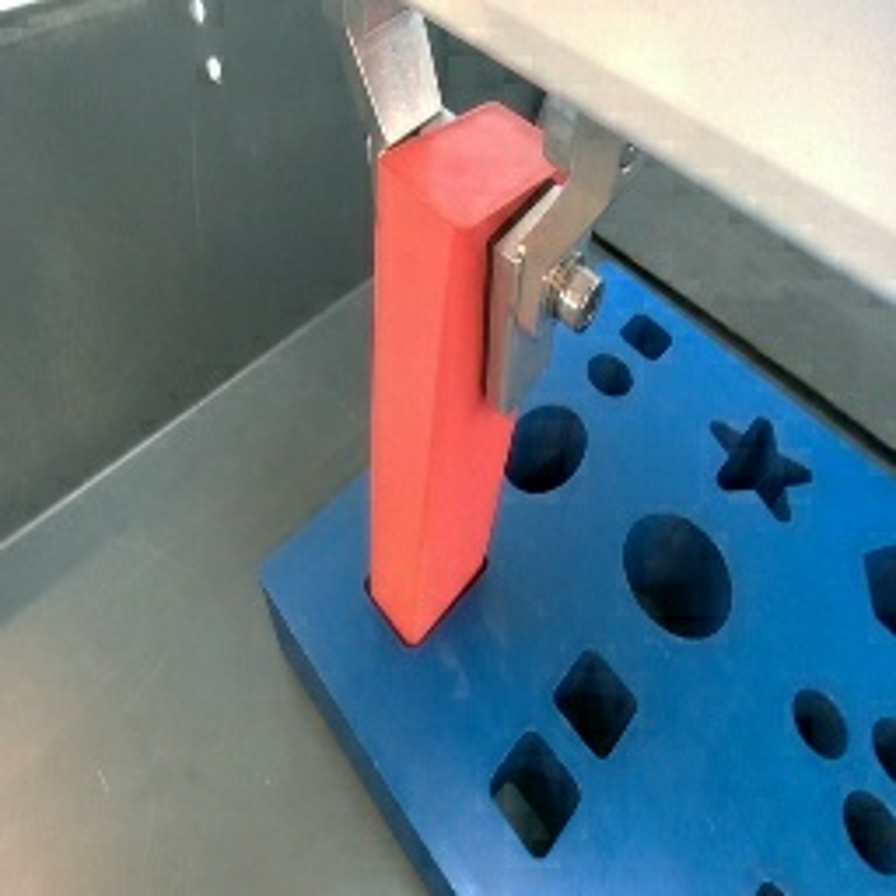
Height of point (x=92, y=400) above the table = 1.1 inches
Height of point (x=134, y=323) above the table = 1.7 inches
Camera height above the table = 9.1 inches
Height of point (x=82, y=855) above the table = 0.0 inches
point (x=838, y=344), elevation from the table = 0.8 inches
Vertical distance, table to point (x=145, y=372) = 1.0 inches
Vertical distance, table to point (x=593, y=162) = 7.2 inches
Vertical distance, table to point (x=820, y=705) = 1.7 inches
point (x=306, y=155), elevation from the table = 2.7 inches
